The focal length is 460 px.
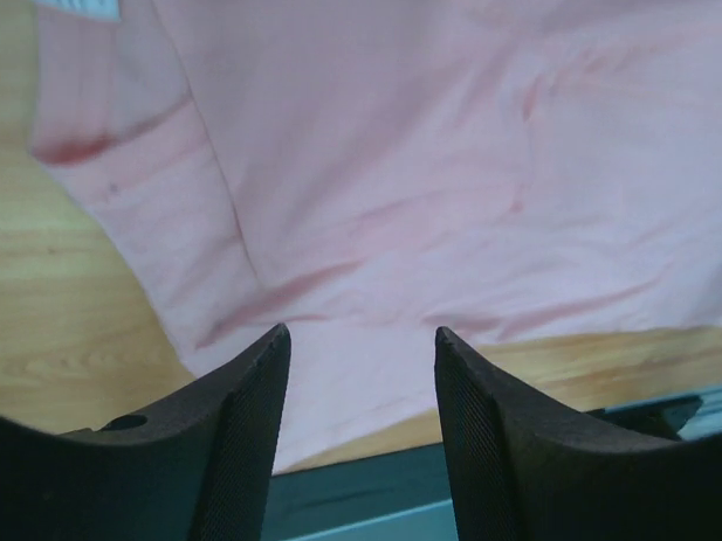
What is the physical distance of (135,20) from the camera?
0.20m

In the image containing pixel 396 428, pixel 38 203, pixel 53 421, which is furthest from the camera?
pixel 396 428

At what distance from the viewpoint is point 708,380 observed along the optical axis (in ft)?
1.98

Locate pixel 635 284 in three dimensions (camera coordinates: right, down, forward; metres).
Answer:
(0.257, 0.013, 0.421)

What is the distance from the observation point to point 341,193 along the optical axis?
27.3 cm

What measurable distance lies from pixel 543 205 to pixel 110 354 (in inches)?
12.23

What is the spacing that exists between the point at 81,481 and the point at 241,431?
0.05 meters

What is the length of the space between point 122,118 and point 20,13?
0.05 meters

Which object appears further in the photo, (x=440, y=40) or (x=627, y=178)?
(x=627, y=178)

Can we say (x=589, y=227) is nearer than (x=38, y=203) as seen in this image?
No

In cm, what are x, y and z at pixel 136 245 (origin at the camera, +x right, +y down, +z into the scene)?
(-12.5, -1.4, 25.3)

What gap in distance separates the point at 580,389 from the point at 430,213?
1.106 feet

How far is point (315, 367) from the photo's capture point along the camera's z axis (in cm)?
35.5

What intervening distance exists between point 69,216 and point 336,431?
0.923ft

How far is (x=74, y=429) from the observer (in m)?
0.32

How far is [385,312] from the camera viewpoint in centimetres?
34.2

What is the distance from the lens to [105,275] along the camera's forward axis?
25.8 cm

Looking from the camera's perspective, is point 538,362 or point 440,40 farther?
point 538,362

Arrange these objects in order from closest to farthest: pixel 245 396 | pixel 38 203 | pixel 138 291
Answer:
pixel 245 396, pixel 38 203, pixel 138 291

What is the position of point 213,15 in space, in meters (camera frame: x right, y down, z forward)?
(-0.066, -0.114, 0.202)

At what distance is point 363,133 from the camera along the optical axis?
25.5cm

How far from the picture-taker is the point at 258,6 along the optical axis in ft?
0.67

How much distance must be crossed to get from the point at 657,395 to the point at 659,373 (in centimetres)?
5.5
